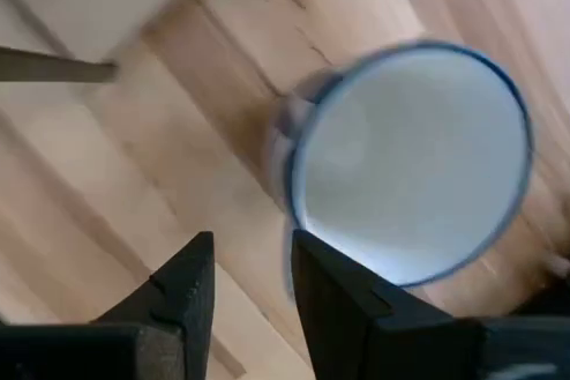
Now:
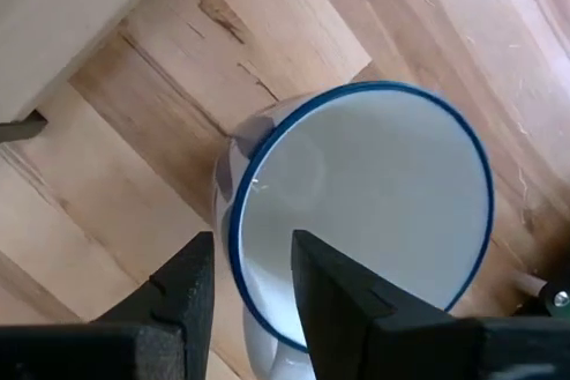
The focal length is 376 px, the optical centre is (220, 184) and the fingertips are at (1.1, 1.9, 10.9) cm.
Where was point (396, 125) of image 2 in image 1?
[446, 87]
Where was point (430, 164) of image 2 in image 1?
[473, 127]
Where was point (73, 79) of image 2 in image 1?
[143, 33]
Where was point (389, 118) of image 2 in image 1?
[438, 83]
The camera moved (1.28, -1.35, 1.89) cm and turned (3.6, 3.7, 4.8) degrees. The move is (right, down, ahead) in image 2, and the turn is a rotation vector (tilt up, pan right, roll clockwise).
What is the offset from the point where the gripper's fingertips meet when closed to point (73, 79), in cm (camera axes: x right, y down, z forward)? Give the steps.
In image 1: (143, 33)
Lens distortion: small
Corrected for the turn = (143, 33) rotated by (-3.6, -3.7, -4.8) degrees = (108, 65)
Parallax in x = 108 - 73 = 35 px
Pixels from centre = 108 - 220 = -112 px
Depth = (focal length × move right - pixels from centre × move ahead) / parallax = (376 × 1.28 - (-112) × 1.89) / 35 = (481.28 - (-211.68)) / 35 = 692.96 / 35 = 19.8 cm
Right of the camera = (x - centre x) × depth / focal length = (73 - 220) × 19.8 / 376 = -7.7 cm
Down from the camera = (y - centre y) × depth / focal length = (79 - 184) × 19.8 / 376 = -5.5 cm
Offset = (right, down, depth) - fingertips = (-7.7, -5.5, 19.8) - (1.1, 1.9, 10.9) = (-8.8, -7.4, 8.9) cm
Between the fingers? no
